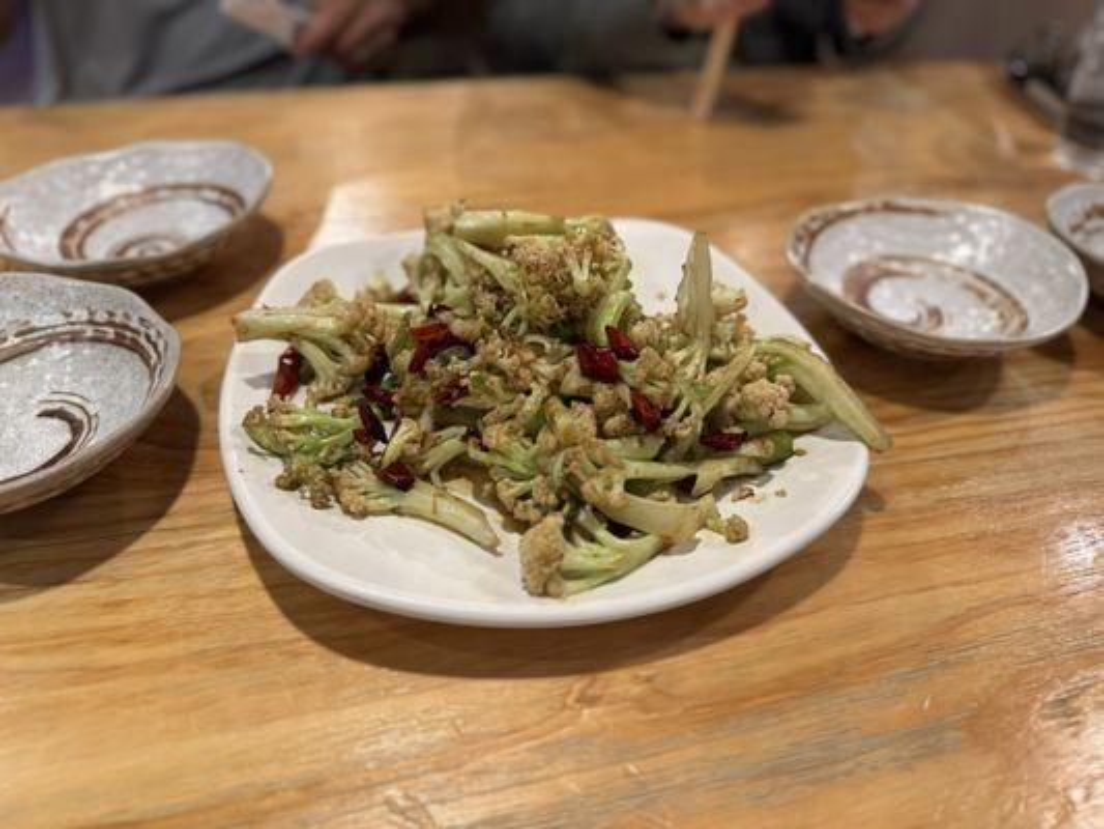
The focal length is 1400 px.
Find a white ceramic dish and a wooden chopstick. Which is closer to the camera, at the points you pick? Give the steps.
White ceramic dish: pixel (469, 568), depth ≈ 50.1 cm
Wooden chopstick: pixel (713, 71), depth ≈ 87.2 cm
Compare the depths: 50.1 < 87.2
Answer: white ceramic dish
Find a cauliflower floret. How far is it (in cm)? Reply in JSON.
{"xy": [543, 556], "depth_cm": 48.5}
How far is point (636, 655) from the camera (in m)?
0.50
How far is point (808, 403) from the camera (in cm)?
56.1
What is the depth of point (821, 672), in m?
0.50
